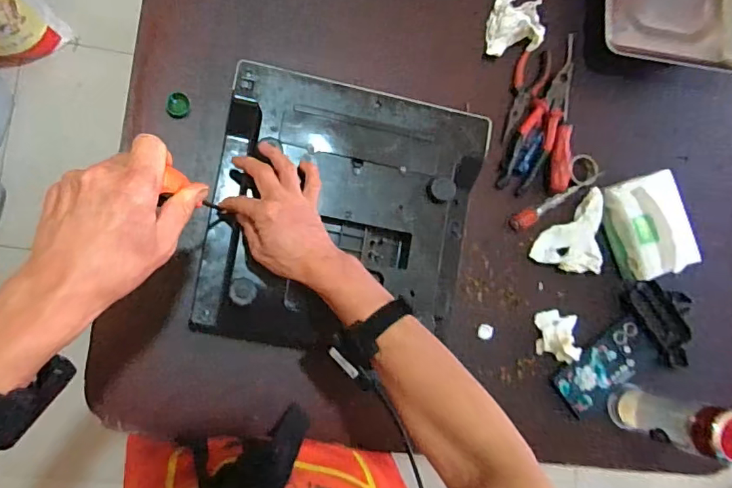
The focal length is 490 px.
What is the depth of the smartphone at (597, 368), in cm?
71.3
